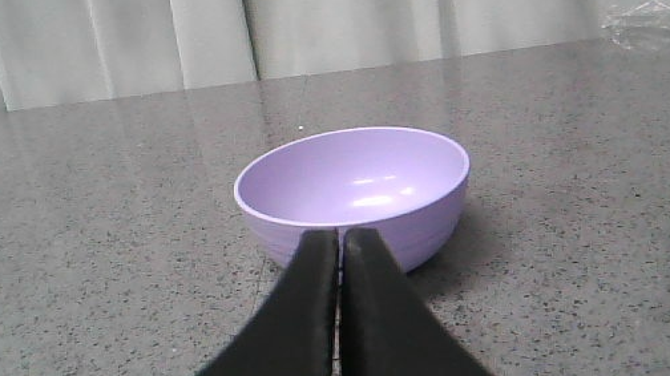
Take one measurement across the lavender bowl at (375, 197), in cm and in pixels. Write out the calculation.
Actual span ≈ 12.5 cm
Opposite edges: (234, 191), (462, 201)
Span in the image = √((462 - 234)² + (201 - 191)²) = 228 px
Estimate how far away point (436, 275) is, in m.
0.363
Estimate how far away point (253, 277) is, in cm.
38.7
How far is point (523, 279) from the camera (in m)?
0.350
